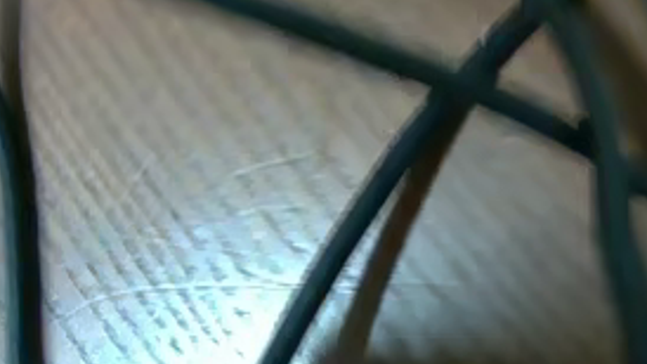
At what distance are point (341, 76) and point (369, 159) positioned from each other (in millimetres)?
15

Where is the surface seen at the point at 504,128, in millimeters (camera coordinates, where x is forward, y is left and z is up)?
(120, -29, 9)

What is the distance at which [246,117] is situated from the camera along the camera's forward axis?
0.453 ft

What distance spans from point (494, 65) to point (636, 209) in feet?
0.106

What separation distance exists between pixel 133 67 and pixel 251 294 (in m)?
0.047

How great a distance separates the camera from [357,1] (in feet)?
0.435

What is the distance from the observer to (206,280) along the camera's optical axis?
0.451 feet

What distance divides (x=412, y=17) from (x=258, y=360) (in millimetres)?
63

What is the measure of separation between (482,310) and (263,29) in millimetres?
62

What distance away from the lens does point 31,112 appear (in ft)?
0.508

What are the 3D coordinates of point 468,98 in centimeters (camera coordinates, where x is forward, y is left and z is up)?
(12.3, -2.4, 1.4)

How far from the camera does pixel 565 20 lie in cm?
11.8

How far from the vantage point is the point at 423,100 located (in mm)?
126

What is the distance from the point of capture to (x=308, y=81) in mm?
134

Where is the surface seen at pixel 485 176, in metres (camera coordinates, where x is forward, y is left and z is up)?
(0.121, -0.026, 0.001)

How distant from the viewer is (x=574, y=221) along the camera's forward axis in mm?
114

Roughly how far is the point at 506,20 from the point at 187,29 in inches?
2.27

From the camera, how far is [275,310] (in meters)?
0.132
